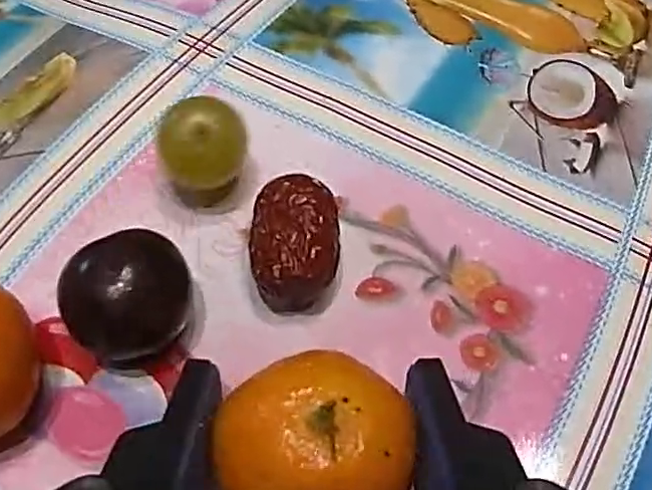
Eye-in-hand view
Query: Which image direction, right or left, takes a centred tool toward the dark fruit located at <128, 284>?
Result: Left
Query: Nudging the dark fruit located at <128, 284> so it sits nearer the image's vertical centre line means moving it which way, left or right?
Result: Right
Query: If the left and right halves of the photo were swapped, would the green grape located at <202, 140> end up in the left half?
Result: No
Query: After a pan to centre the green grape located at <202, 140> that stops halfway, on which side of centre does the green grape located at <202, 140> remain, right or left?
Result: Left
